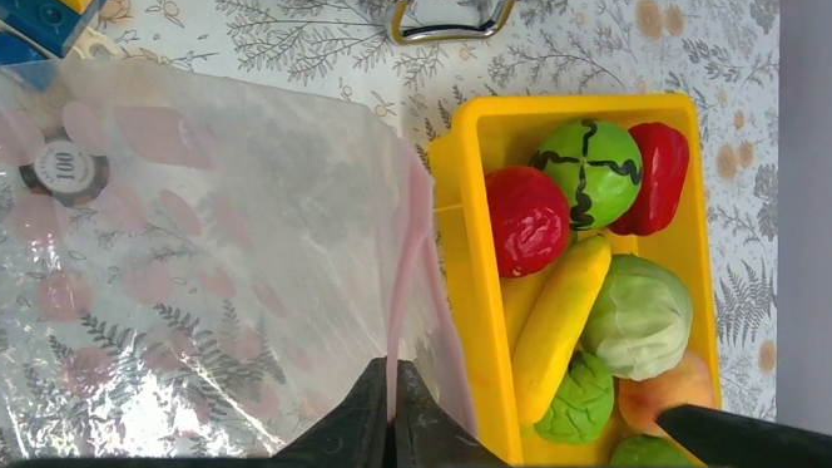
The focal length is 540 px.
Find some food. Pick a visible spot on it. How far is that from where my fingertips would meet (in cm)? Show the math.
Where the fingertips would meet: pixel (392, 371), depth ~ 14.9 cm
Food: pixel (587, 153), depth ~ 36.5 cm
Ahead = object depth - fingertip depth = 36.5 - 14.9 = 21.6 cm
Right of the fingertips ~ 12.9 cm
Down from the fingertips ~ -12.0 cm
Straight-line distance = sqrt(ahead**2 + right**2 + down**2) = sqrt(21.6**2 + 12.9**2 + (-12.0)**2) = 27.9 cm
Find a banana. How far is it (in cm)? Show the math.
Pixel: (558, 316)
Opposite edges: (518, 412), (591, 237)
Span in pixels = sqrt((591 - 518)**2 + (412 - 237)**2) = 190 px
Real span ~ 13.9 cm
Depth = focal length * real span / span in pixels = 540 * 13.9 / 190 = 39.5 cm
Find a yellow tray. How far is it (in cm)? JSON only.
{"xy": [501, 124], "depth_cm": 37.0}
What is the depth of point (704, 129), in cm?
55.6
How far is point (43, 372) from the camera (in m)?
0.272
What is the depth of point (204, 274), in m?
0.311
